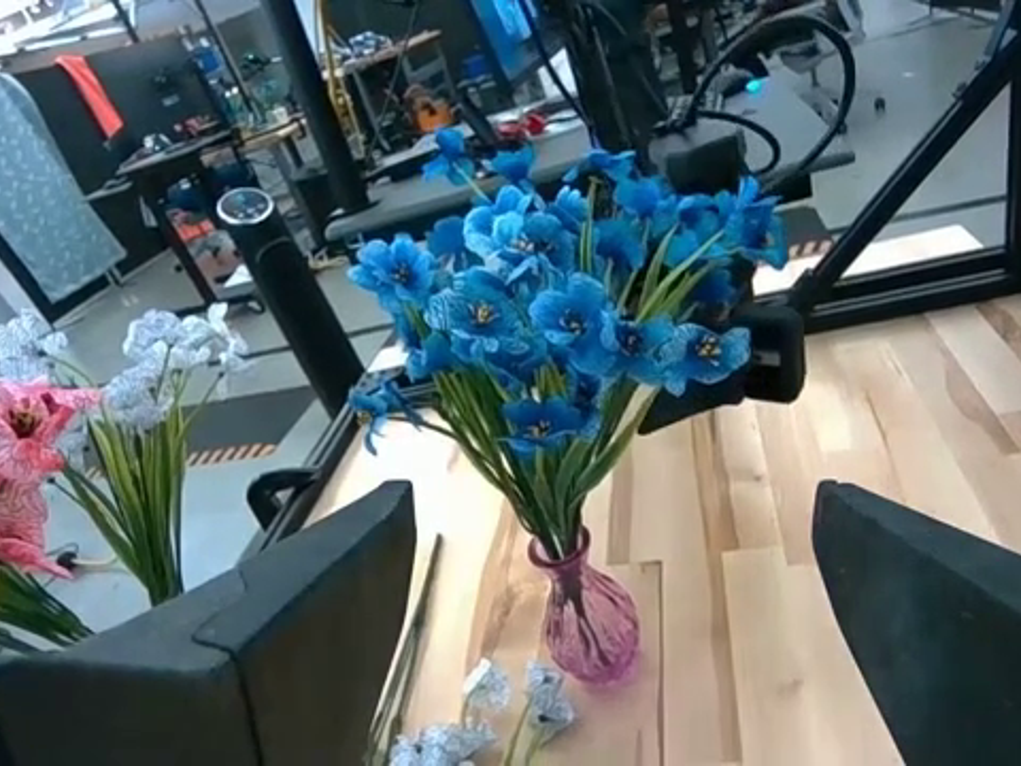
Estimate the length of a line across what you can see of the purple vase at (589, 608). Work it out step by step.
Physical size ≈ 5.4 cm
Edge pixels: (545, 617), (630, 600)
Apparent size = √((630 - 545)² + (617 - 600)²) = 87 px
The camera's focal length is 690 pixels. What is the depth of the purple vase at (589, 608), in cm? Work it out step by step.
Distance from the camera = focal length × physical size / apparent size = 690 × 5.4 / 87 = 42.8 cm
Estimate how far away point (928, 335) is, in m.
0.652
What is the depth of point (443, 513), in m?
0.635
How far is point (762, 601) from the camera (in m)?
0.458
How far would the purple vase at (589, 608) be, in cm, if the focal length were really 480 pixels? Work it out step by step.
Distance from the camera = focal length × physical size / apparent size = 480 × 5.4 / 87 = 29.8 cm
